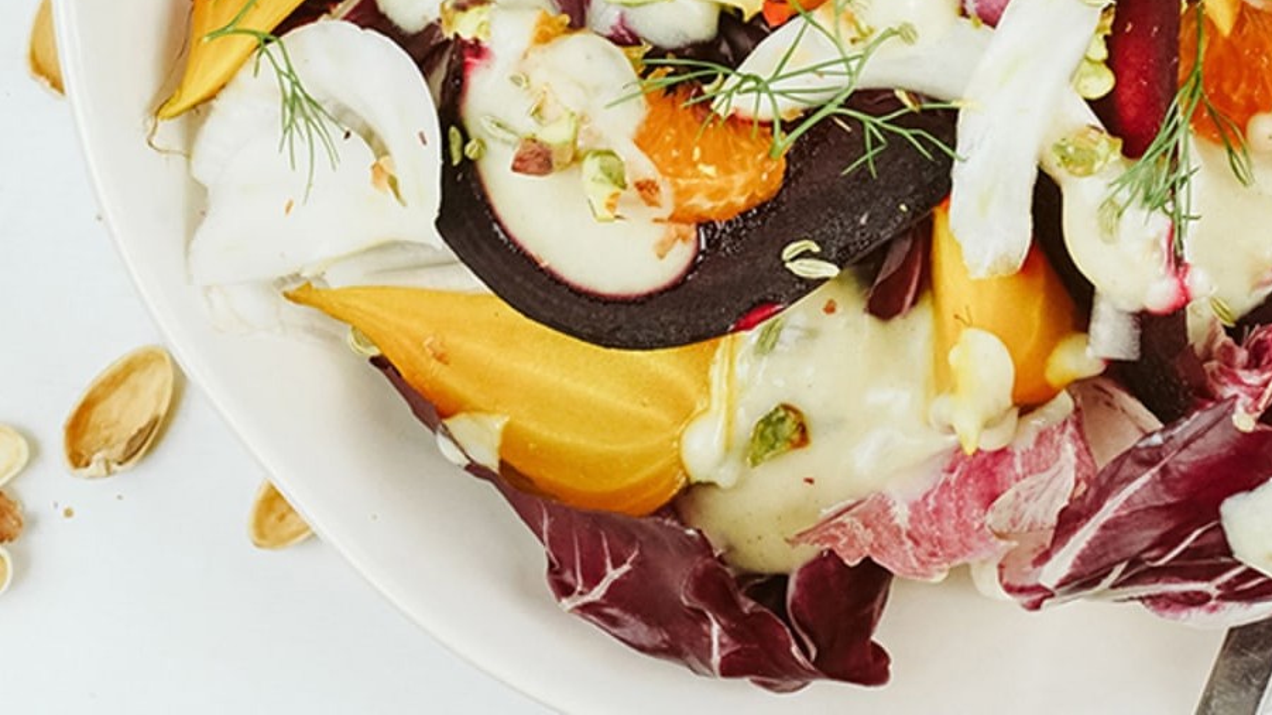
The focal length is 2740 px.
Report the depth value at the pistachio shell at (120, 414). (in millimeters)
411mm
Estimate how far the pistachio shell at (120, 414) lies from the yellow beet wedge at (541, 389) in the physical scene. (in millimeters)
92mm
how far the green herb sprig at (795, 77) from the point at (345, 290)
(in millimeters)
67mm
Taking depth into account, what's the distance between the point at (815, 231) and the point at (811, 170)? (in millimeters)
7mm
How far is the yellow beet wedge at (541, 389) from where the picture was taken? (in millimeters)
349mm
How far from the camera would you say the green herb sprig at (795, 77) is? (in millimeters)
330mm
